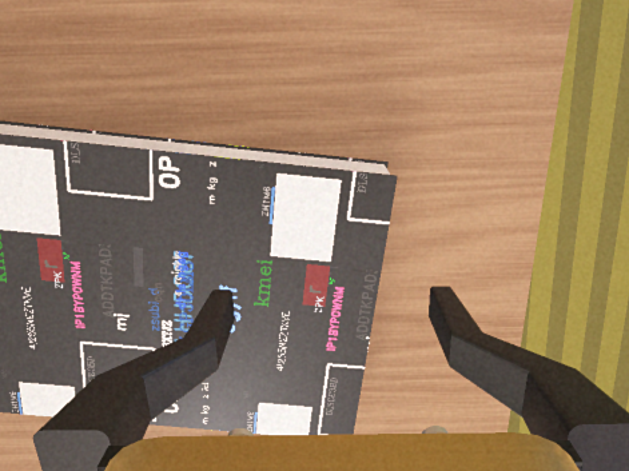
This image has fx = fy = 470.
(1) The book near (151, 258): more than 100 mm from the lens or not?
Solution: yes
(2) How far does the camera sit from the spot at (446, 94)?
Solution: 23.1 cm
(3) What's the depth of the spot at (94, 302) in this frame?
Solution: 23.9 cm
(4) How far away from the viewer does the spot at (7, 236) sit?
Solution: 22.7 cm
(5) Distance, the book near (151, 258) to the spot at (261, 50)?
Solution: 11.3 cm
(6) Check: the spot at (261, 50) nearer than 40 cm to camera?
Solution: yes
